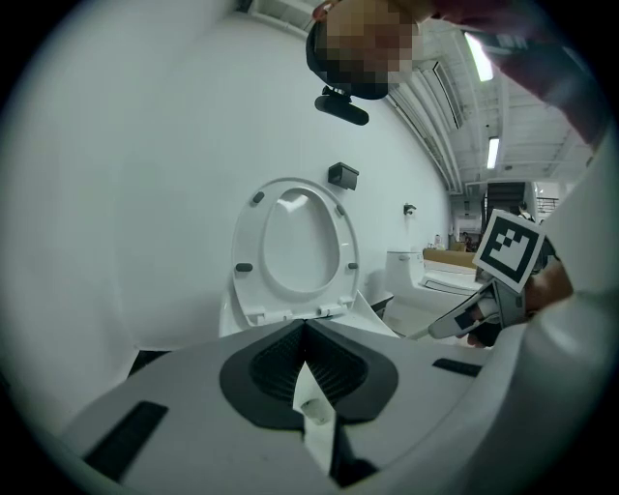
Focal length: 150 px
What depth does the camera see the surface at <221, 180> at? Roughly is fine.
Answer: 53 centimetres
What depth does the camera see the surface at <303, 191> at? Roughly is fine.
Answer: 42 centimetres
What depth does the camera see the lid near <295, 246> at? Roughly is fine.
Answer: 39 centimetres
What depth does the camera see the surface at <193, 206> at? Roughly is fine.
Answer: 48 centimetres
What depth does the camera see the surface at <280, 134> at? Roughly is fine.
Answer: 65 centimetres
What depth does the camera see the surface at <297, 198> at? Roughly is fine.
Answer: 42 centimetres
